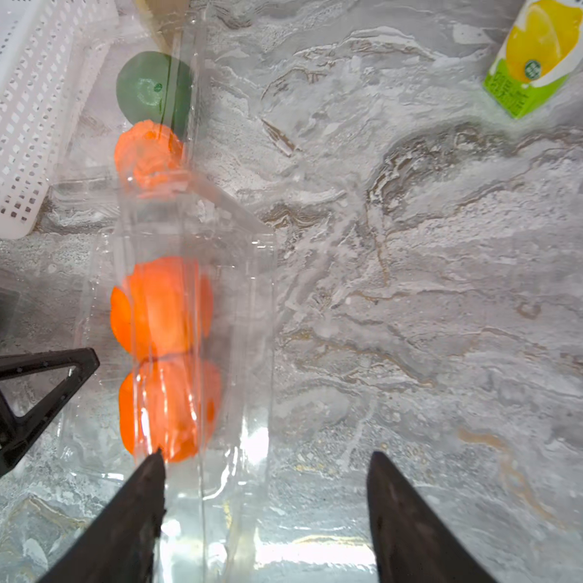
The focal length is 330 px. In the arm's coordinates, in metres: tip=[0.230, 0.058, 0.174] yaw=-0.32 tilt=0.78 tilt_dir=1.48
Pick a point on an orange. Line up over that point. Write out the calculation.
Orange: pixel (178, 385)
Spot straight below the gripper: (310, 422)
Offset right in the picture ≈ -0.082 m
Offset up in the picture ≈ 0.023 m
Picture right, in the arm's axes = (cos(yaw), sin(yaw)) = (cos(-0.32), sin(-0.32)) = (0.949, -0.315)
Picture up, in the arm's axes = (-sin(yaw), cos(yaw)) = (0.315, 0.949)
Move = offset right × picture right + offset up × picture up = -0.082 × (0.949, -0.315) + 0.023 × (0.315, 0.949) = (-0.071, 0.048) m
Goal = tip + move = (0.230, 0.058) + (-0.071, 0.048) = (0.159, 0.106) m
Distance to move = √((-0.071)² + 0.048²) = 0.086 m
Lined up before the move (within 0.02 m)? 0.086 ≥ 0.02, so no
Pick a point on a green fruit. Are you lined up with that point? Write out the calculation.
Green fruit: pixel (152, 95)
Spot straight below the gripper: (310, 422)
Offset right in the picture ≈ -0.124 m
Offset up in the picture ≈ 0.251 m
Picture right, in the arm's axes = (cos(yaw), sin(yaw)) = (cos(-0.32), sin(-0.32)) = (0.949, -0.315)
Picture up, in the arm's axes = (-sin(yaw), cos(yaw)) = (0.315, 0.949)
Move = offset right × picture right + offset up × picture up = -0.124 × (0.949, -0.315) + 0.251 × (0.315, 0.949) = (-0.039, 0.277) m
Goal = tip + move = (0.230, 0.058) + (-0.039, 0.277) = (0.191, 0.335) m
Distance to move = √((-0.039)² + 0.277²) = 0.280 m
Lined up (within 0.02 m)? 0.280 ≥ 0.02, so no
